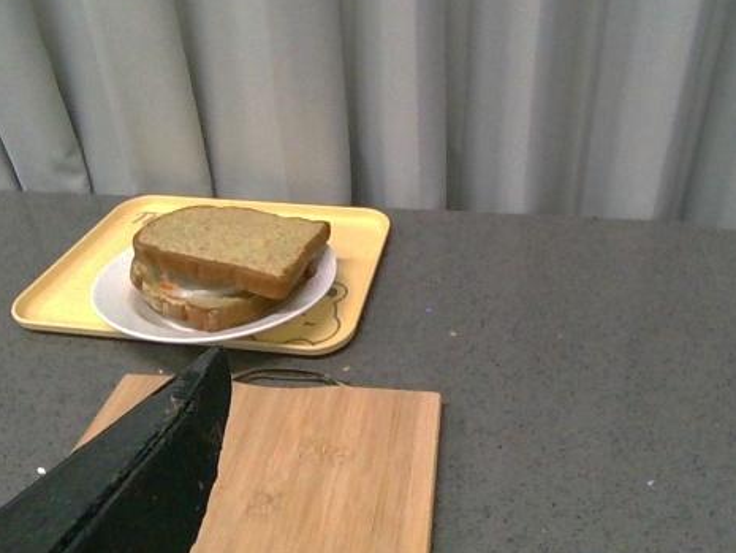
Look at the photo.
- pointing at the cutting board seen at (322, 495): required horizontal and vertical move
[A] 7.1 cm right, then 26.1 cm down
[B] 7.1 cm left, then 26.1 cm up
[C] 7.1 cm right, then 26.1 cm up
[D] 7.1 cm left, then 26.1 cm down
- D
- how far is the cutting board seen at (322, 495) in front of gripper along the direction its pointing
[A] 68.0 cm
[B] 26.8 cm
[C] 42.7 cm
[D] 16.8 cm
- D
